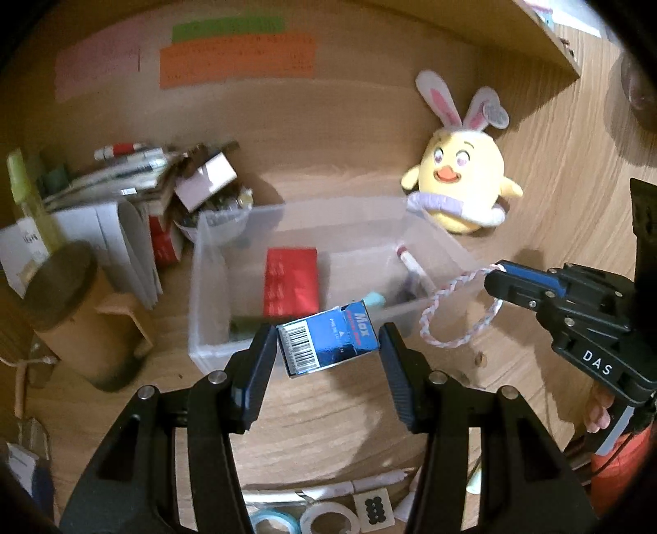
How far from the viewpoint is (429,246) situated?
288 mm

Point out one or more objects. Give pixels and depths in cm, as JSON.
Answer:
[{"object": "small blue box", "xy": [329, 343], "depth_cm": 11.7}]

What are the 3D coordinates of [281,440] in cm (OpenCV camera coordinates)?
(-3.6, 13.6, 15.8)

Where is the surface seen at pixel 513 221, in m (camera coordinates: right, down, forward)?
(0.330, -0.078, 0.355)

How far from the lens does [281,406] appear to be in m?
0.181

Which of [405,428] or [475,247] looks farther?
[475,247]

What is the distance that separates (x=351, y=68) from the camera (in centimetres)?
28.0

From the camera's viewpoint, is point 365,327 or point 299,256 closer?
point 365,327

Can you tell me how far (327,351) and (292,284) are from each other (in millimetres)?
141

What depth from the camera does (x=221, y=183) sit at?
0.263 meters

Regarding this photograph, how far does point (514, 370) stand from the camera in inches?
8.21

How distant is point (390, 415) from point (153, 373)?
0.713ft

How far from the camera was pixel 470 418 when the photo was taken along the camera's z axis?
0.061 m

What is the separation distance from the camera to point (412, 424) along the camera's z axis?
0.064 metres

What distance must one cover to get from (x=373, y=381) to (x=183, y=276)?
0.804 ft

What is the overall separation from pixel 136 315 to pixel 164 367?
0.080 m

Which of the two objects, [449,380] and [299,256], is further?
[299,256]

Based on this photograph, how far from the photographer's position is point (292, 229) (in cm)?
28.3
